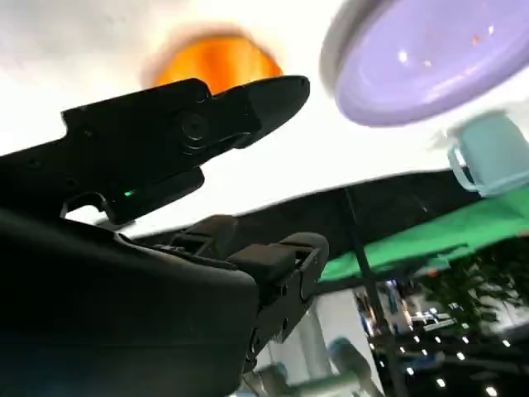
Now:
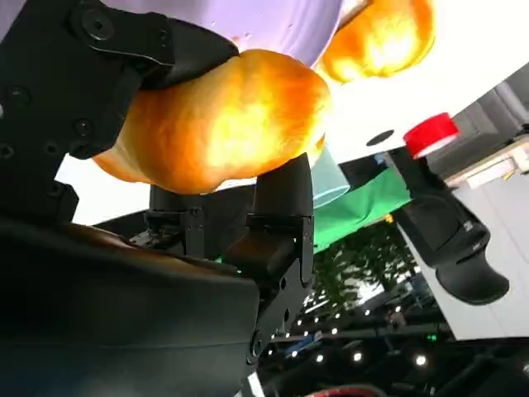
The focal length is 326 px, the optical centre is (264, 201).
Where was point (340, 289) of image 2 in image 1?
[474, 307]
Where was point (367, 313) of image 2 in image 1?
[506, 344]
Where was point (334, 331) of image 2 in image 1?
[460, 356]
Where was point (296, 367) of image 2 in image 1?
[411, 385]
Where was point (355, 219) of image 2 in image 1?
[519, 219]
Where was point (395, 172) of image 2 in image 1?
out of view
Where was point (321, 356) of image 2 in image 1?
[441, 381]
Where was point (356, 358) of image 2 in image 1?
[490, 393]
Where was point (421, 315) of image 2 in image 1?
out of view
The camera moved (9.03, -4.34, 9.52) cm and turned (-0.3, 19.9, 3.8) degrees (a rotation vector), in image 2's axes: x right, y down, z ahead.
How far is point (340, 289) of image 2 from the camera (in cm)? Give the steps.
Same point in image 1: (474, 307)
Lens distortion: small
Corrected for the turn = (474, 307) rotated by (0.3, -19.9, -3.8) degrees = (344, 282)
Shift in y = 282 - 289 = -7 px, too small to triangulate
Estimated depth ~ 426.1 cm
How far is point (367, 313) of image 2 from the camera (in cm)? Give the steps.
Same point in image 1: (506, 344)
Lens distortion: small
Corrected for the turn = (506, 344) rotated by (0.3, -19.9, -3.8) degrees = (368, 308)
Shift in y = 308 - 313 = -5 px, too small to triangulate
Estimated depth ~ 470.0 cm
